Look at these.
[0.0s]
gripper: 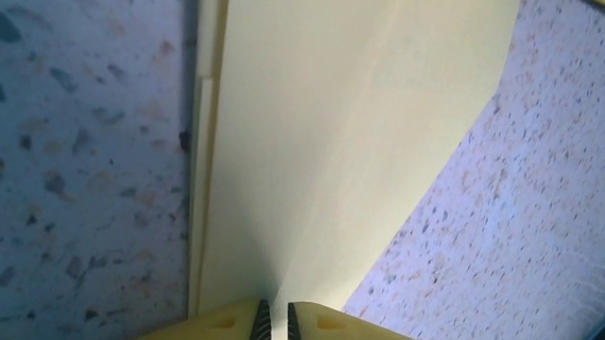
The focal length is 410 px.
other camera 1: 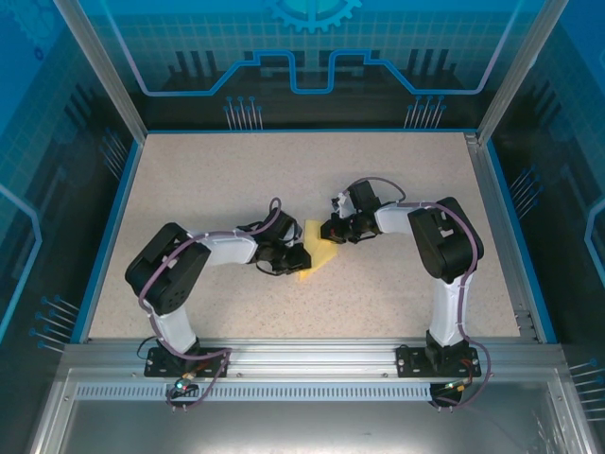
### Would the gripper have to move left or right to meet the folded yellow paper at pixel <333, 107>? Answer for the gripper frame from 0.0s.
Right

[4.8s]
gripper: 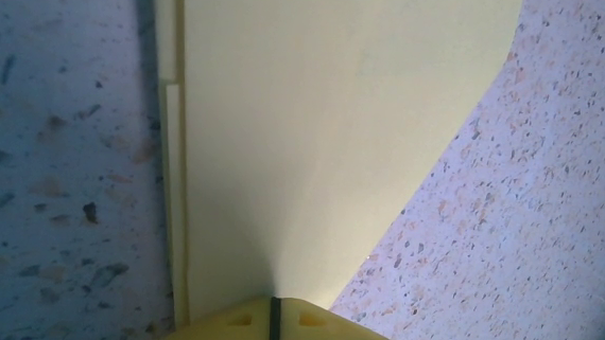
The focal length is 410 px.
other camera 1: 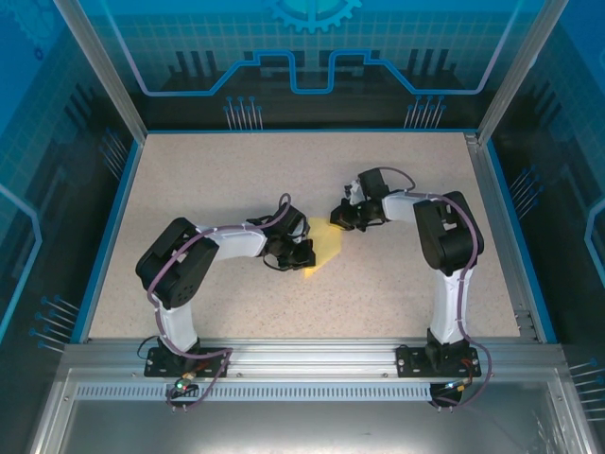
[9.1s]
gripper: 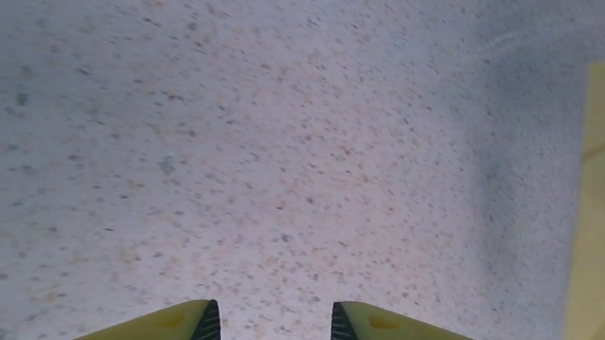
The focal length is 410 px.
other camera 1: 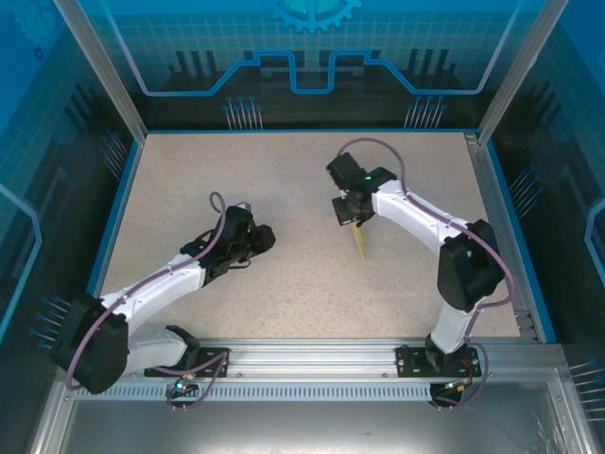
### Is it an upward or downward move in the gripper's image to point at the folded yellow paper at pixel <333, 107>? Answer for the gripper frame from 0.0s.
Up

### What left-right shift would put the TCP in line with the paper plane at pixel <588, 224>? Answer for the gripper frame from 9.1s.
7 inches right

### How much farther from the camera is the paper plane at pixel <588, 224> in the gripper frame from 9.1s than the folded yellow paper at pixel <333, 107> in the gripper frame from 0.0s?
6 inches

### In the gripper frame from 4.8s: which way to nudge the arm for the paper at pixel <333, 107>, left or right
Right

